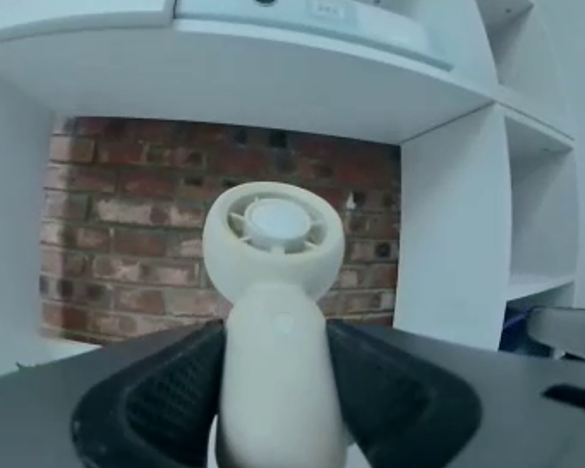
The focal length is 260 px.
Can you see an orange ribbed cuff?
No.
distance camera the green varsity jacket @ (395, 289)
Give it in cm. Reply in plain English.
The camera can't see the green varsity jacket from here.
